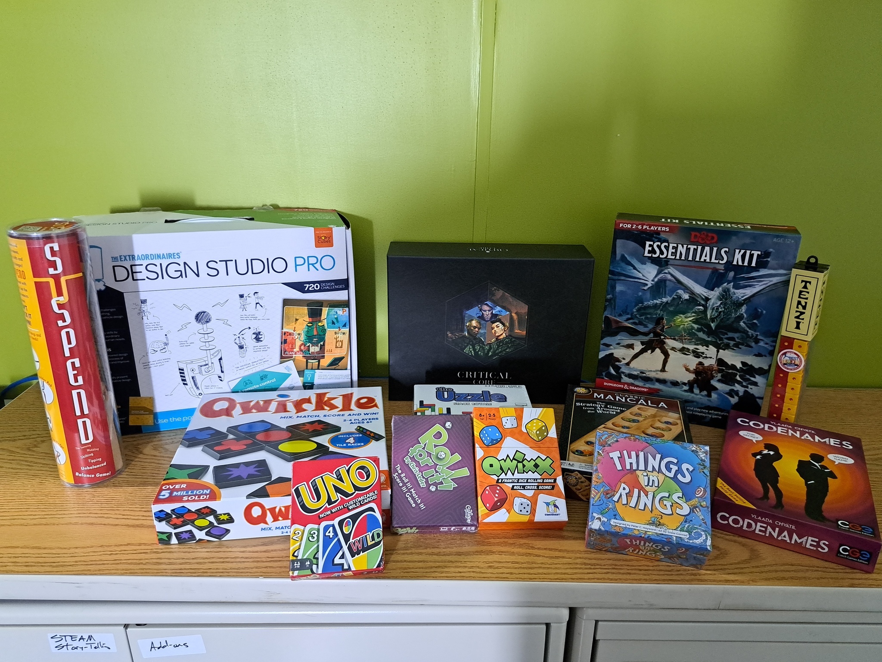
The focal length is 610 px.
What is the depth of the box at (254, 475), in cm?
79.7
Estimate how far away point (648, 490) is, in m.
0.654
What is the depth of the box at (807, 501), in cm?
77.5
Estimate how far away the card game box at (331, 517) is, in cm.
65.3
